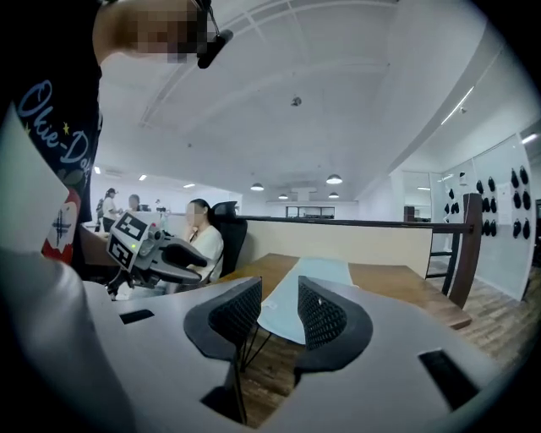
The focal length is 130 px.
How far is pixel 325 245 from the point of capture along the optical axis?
0.813 m

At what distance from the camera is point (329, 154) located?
149.03 inches

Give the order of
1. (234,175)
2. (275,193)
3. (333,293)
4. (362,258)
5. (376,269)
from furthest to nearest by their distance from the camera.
(275,193) > (234,175) > (362,258) > (376,269) > (333,293)

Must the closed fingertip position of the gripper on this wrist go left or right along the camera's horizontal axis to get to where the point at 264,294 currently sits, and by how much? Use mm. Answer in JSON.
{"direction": "left", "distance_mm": 37}

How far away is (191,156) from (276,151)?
9.118 feet

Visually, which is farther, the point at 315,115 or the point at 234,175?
the point at 234,175

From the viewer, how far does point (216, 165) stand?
4.249m

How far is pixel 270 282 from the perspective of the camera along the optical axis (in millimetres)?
535

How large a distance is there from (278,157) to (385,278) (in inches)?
175.04

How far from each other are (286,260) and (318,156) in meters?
4.165

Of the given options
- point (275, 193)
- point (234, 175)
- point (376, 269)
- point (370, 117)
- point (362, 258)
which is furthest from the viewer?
point (275, 193)

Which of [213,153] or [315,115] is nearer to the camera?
[315,115]

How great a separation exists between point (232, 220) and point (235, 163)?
4.433m

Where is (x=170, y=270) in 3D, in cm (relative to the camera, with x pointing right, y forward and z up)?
(-19.3, 18.4, -10.0)

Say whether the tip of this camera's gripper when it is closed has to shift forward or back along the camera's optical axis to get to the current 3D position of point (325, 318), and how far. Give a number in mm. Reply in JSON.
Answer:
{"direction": "back", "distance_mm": 41}

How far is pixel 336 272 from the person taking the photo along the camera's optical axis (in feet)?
1.998

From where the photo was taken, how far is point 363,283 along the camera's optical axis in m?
0.473

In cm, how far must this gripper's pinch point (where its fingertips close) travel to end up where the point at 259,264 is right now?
68.3

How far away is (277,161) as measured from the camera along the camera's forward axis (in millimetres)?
4491

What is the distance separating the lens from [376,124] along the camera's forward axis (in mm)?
2076

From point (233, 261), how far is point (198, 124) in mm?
3662

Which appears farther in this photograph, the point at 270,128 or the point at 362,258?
the point at 270,128

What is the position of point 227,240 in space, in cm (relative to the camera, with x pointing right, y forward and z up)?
(-35.2, 89.4, -18.3)

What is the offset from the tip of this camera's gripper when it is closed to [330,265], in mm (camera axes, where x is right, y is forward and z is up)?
(337, 598, -249)

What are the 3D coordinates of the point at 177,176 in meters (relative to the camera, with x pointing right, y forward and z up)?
(-3.324, 3.571, 1.327)

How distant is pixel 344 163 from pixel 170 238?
5175 mm

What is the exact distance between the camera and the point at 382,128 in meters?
1.905
